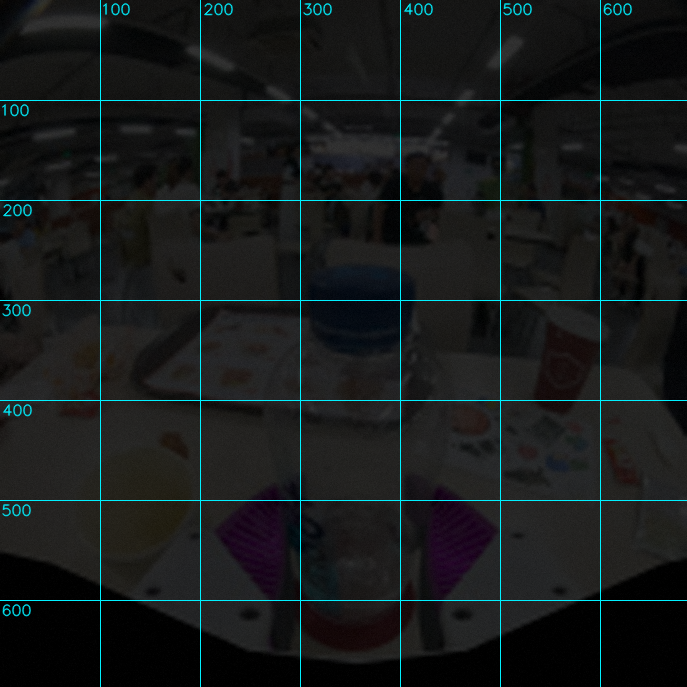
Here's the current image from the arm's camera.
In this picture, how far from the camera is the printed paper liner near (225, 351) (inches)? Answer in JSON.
{"result_in": 20.4}
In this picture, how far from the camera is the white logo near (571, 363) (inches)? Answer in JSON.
{"result_in": 13.7}
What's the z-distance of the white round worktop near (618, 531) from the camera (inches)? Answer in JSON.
{"result_in": 8.2}
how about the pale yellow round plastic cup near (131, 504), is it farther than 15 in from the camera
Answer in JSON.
{"result": false}
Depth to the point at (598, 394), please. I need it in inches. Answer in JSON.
{"result_in": 16.3}
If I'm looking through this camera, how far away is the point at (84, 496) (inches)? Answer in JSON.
{"result_in": 6.1}
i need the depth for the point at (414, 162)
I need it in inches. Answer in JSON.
{"result_in": 88.6}
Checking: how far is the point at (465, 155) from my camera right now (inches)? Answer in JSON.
{"result_in": 243.4}
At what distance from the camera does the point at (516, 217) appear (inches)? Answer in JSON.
{"result_in": 108.8}
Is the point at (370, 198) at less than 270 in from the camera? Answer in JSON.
{"result": true}
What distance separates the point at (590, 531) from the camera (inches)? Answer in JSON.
{"result_in": 8.6}
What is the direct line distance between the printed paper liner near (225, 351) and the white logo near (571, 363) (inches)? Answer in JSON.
{"result_in": 19.3}
